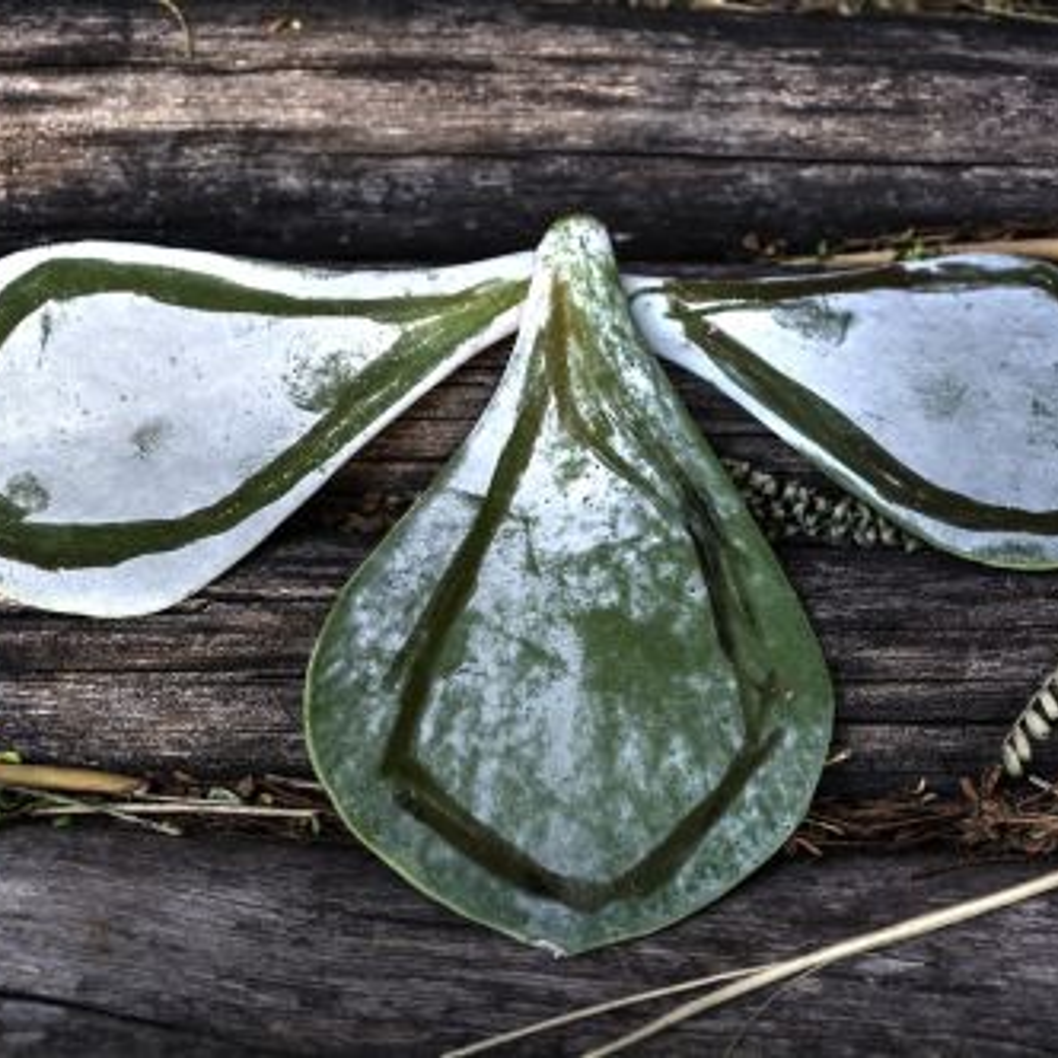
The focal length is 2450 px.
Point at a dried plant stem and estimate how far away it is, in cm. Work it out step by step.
Location: (176, 811)
Edge pixels: (33, 811), (320, 814)
Size in the image = √((320 - 33)² + (814 - 811)²) = 287 px
Real size ≈ 3.9 cm
Distance = focal length · real size / size in the image = 2450 · 3.9 / 287 = 33.3 cm
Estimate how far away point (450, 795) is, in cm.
32.9
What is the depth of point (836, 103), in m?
0.384
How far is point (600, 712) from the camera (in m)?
0.332
